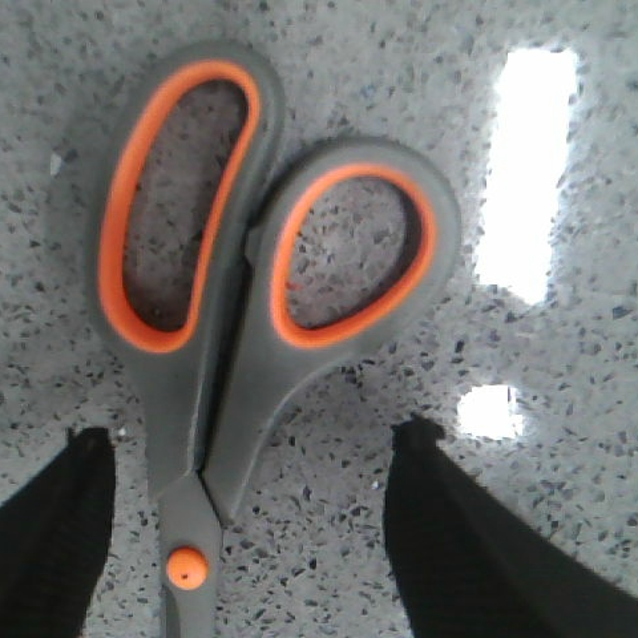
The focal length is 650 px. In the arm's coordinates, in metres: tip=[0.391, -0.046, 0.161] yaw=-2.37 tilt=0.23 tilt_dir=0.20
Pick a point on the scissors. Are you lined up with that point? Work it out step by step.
Scissors: pixel (215, 379)
Where the gripper would land: (278, 400)
Gap right in the picture ≈ -0.015 m
Gap up in the picture ≈ 0.003 m
Picture right, in the arm's axes = (cos(yaw), sin(yaw)) = (cos(-2.37), sin(-2.37)) = (-0.717, -0.697)
Picture up, in the arm's axes = (-sin(yaw), cos(yaw)) = (0.697, -0.717)
Move = gap right × picture right + gap up × picture up = -0.015 × (-0.717, -0.697) + 0.003 × (0.697, -0.717) = (0.013, 0.008) m
New position = tip + move = (0.391, -0.046) + (0.013, 0.008) = (0.404, -0.038) m
Distance to move = √(0.013² + 0.008²) = 0.015 m
Lined up (within 0.02 m)? 0.015 < 0.02, so yes
